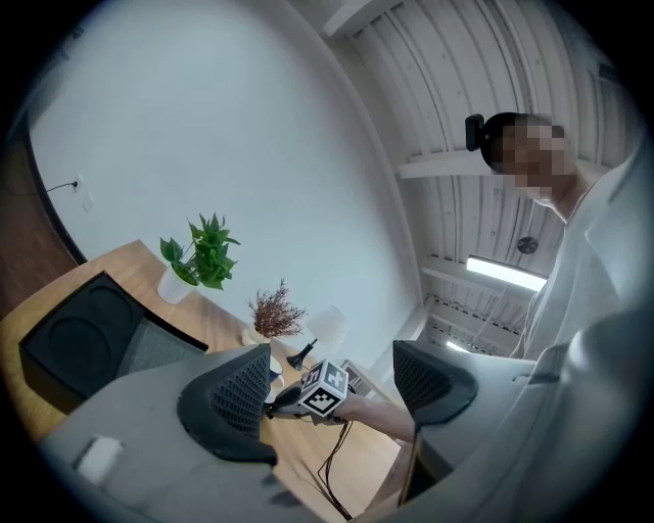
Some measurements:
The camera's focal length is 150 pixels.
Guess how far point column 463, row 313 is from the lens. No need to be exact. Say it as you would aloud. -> two hundred forty-one centimetres
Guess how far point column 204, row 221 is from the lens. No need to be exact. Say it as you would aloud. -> thirty-nine centimetres
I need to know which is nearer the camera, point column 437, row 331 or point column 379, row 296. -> point column 379, row 296
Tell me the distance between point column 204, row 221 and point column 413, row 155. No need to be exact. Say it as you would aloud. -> two hundred seventeen centimetres
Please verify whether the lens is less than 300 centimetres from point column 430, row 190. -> yes
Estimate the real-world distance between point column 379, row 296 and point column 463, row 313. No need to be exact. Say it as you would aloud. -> two hundred six centimetres
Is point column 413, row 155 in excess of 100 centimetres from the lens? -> yes
